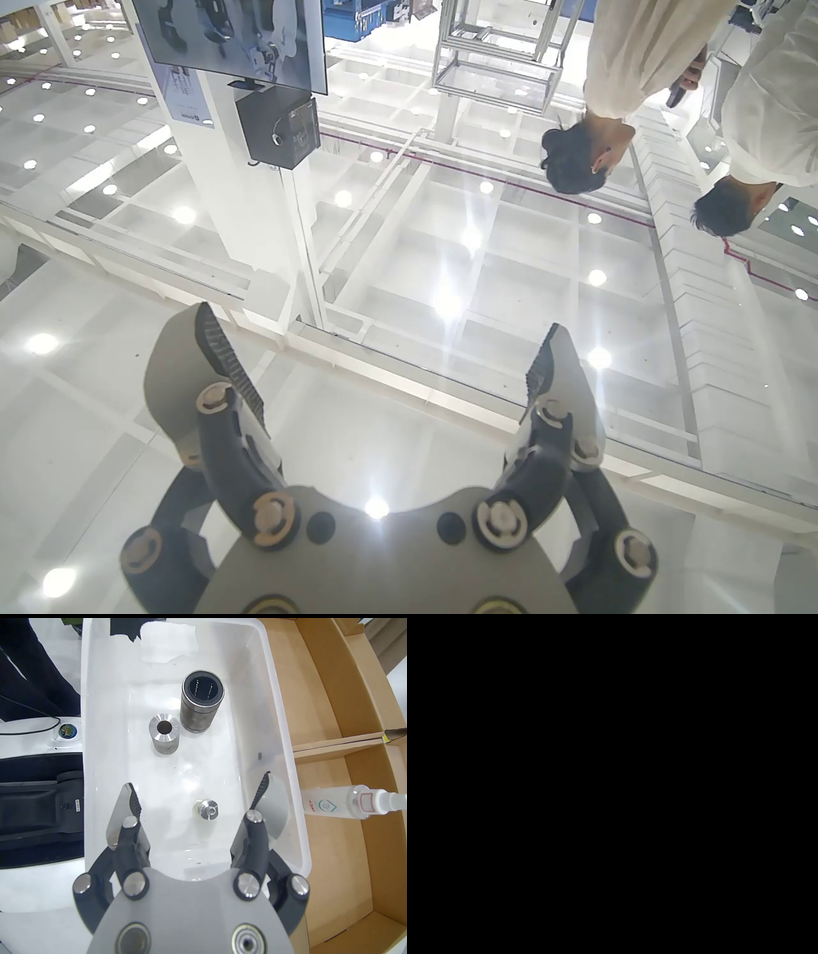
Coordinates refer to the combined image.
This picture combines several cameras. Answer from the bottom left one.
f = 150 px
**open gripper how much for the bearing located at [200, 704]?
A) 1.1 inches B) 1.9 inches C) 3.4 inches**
B

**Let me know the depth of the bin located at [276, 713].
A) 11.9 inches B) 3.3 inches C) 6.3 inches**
C

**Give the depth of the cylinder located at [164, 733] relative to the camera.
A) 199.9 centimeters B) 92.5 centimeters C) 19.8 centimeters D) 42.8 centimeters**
C

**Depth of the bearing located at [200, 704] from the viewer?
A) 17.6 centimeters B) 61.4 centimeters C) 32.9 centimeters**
A

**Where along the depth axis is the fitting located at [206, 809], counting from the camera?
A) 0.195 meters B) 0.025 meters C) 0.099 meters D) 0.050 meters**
A

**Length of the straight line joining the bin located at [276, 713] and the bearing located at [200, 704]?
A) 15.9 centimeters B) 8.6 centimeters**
B

